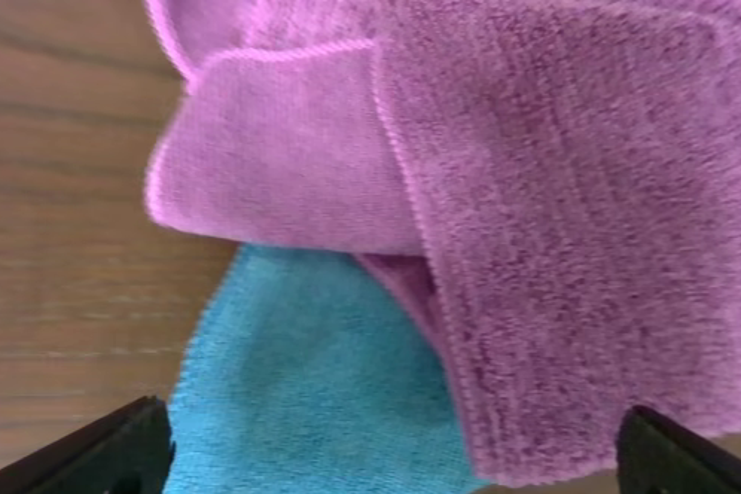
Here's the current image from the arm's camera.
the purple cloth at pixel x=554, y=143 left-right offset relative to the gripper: right 4 cm
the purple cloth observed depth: 13 cm
